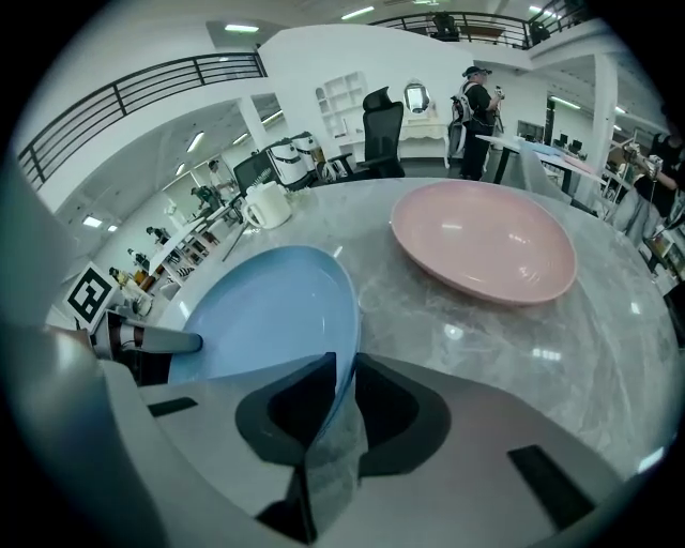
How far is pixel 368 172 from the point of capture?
52.52 inches

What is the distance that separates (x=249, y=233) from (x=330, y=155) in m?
3.443

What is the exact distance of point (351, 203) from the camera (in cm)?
34.0

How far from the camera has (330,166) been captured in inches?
103.21

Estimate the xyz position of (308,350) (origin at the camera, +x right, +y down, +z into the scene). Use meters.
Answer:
(-0.035, 0.070, 0.143)

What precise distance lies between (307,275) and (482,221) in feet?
0.873

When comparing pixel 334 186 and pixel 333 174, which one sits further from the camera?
pixel 333 174

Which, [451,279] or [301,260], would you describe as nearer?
[451,279]

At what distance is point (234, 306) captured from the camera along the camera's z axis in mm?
192

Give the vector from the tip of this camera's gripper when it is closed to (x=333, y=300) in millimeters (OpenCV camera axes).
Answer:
(-5, -29, 51)

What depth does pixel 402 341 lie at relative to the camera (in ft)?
0.441

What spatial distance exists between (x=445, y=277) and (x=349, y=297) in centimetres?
8.6

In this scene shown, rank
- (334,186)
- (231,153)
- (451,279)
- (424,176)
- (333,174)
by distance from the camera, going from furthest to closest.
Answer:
(231,153)
(333,174)
(424,176)
(334,186)
(451,279)

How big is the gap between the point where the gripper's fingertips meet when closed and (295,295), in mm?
94

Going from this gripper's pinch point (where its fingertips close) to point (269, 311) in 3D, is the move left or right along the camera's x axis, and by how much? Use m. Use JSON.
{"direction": "left", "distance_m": 0.084}

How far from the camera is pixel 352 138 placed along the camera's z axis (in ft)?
8.103

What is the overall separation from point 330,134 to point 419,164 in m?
1.866

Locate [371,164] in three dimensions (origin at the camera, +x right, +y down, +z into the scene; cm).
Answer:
(17.4, -74.5, 94.5)

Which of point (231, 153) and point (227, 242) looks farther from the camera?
point (231, 153)

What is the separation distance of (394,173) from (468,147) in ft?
4.918

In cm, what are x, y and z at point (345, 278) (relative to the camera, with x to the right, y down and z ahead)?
(-0.1, 0.3, 15.2)

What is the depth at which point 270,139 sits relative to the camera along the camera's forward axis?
2.749 meters

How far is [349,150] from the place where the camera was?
8.920 ft

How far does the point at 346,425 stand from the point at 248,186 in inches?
88.38

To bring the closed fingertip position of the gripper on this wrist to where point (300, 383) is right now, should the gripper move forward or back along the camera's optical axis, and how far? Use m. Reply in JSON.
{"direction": "back", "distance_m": 0.036}

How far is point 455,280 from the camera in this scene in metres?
0.120

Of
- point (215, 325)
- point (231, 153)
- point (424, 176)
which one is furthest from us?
point (231, 153)
